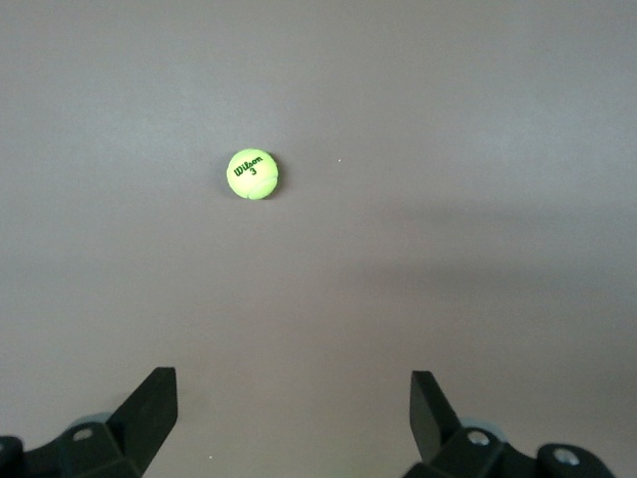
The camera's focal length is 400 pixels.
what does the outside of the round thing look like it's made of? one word Felt
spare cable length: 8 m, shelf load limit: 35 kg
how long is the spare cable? 8 m
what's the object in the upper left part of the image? a tennis ball
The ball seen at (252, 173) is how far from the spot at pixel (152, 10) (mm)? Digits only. 266
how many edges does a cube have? A cube has 12 edges.
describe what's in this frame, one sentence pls A bright yellow-green Wilson tennis ball sits on a plain grey surface, with two black gripper fingers visible at the bottom corners.
